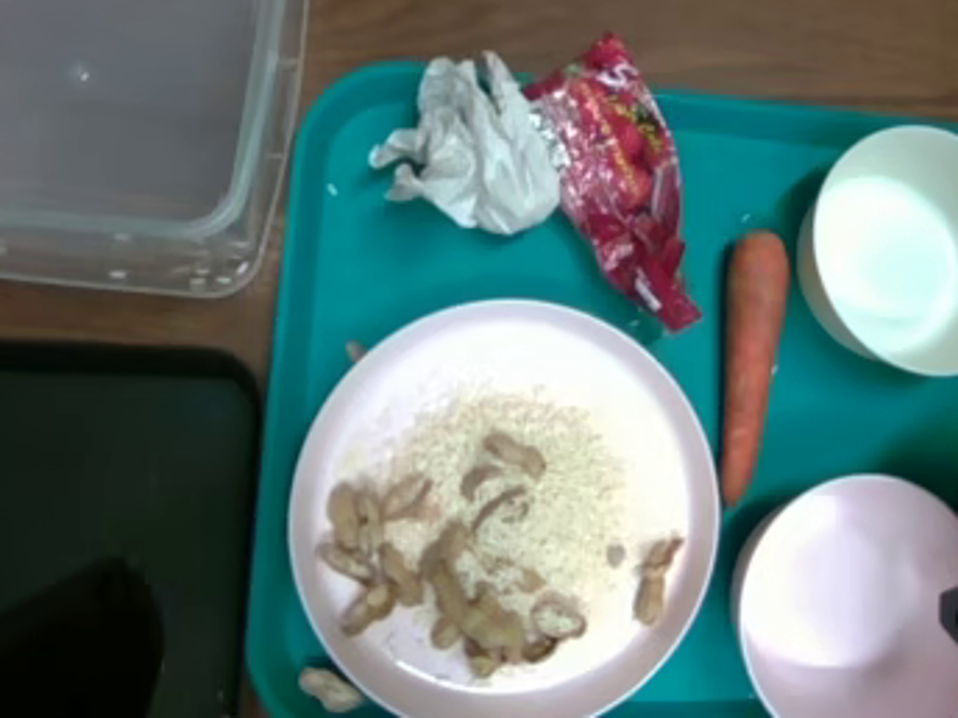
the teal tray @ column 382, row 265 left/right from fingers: 98 millimetres to the left
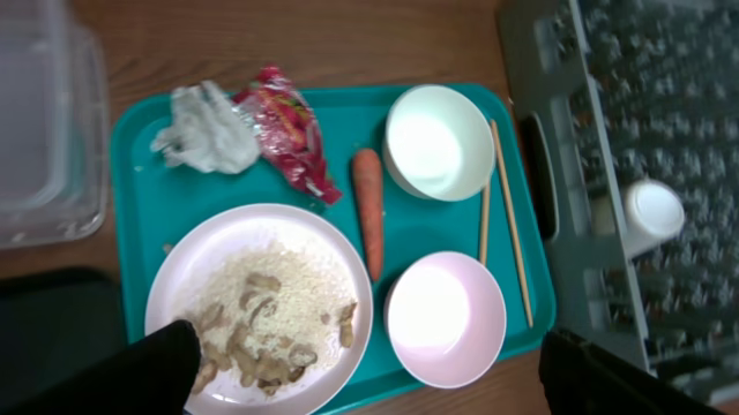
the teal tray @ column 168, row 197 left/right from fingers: 179 millimetres to the left
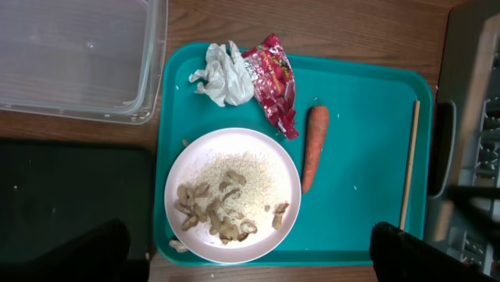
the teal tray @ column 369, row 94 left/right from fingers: 186 millimetres to the right
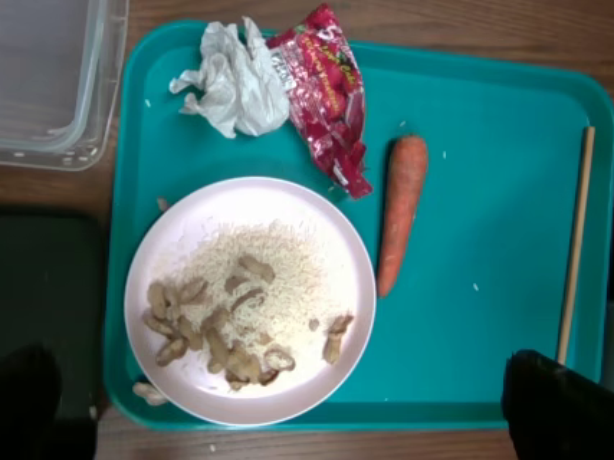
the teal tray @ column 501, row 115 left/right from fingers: 186 millimetres to the right
